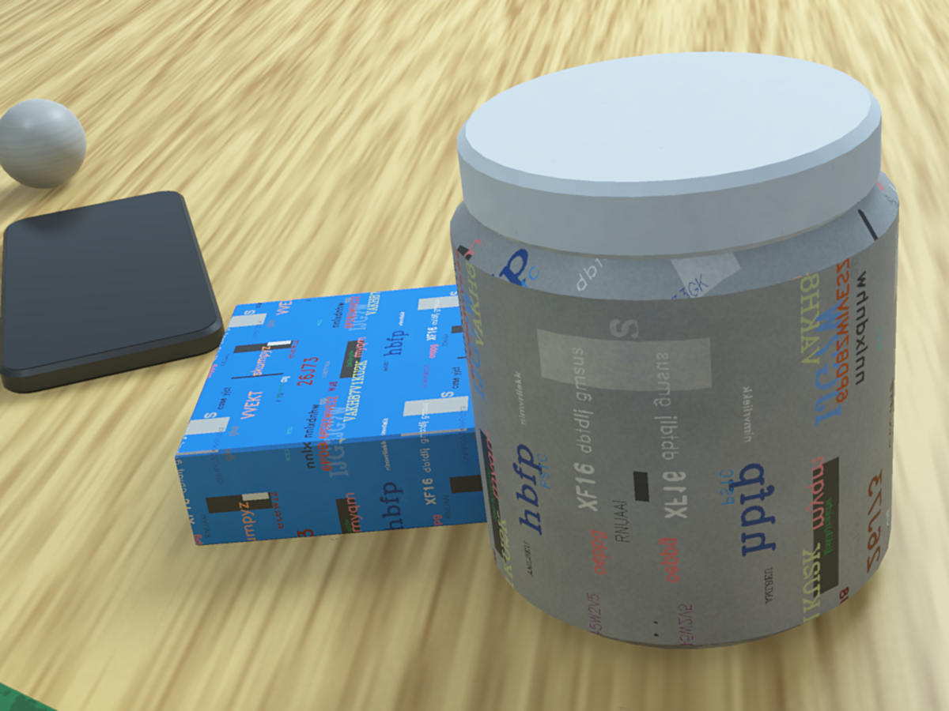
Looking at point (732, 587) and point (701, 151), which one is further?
point (732, 587)

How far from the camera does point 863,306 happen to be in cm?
26.2

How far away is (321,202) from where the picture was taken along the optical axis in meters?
0.55

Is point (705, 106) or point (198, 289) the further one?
point (198, 289)

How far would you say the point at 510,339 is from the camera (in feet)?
0.88

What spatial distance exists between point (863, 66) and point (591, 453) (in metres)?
0.41

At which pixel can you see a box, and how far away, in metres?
(334, 420), 0.338 metres

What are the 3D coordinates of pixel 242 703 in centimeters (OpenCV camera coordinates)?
(-4.8, 7.1, 29.1)

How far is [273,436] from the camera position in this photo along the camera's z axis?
13.17 inches

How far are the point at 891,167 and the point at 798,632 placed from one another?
269 mm

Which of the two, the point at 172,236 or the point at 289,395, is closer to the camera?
the point at 289,395

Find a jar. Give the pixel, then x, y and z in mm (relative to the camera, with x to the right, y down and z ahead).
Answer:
[682,341], at (37, -2, 251)

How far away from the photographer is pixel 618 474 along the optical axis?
26.7 centimetres

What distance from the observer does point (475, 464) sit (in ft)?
1.09

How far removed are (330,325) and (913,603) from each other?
0.17 meters

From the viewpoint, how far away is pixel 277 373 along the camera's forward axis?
36.4 cm

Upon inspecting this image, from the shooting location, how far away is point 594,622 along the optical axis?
28.8cm

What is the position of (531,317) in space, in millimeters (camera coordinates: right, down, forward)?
(10, -7, 262)
